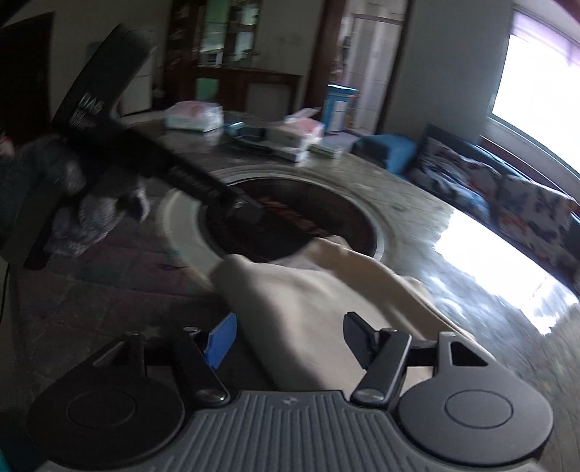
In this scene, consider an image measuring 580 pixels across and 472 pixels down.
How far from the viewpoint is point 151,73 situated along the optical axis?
302.2cm

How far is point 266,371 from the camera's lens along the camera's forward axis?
0.572 feet

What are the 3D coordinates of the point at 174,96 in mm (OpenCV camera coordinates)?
(-1766, -2369, 3327)

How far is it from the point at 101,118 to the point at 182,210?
19.8cm

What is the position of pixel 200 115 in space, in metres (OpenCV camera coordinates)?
(-0.212, -0.321, 0.548)

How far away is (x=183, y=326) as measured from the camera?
0.631 ft

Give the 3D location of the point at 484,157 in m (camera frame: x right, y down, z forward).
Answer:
(1.344, -0.661, 1.427)

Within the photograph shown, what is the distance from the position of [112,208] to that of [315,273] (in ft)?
0.59

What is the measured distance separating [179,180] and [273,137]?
16.63 inches

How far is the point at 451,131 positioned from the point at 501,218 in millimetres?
742

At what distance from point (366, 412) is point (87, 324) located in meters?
0.22

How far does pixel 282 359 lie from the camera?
16.8 cm

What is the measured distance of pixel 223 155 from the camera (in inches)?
18.70

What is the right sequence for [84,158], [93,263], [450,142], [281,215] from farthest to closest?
[450,142] → [281,215] → [93,263] → [84,158]

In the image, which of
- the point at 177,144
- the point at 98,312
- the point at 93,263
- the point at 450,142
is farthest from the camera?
the point at 450,142

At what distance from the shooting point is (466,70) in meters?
1.30

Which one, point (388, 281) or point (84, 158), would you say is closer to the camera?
point (84, 158)

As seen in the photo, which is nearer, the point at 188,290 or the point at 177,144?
the point at 188,290

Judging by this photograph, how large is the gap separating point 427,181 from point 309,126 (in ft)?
4.03

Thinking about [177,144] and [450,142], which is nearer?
[177,144]

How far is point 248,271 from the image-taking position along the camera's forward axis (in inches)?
7.93

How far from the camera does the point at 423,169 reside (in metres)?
1.52

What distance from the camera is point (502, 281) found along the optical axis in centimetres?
31.9
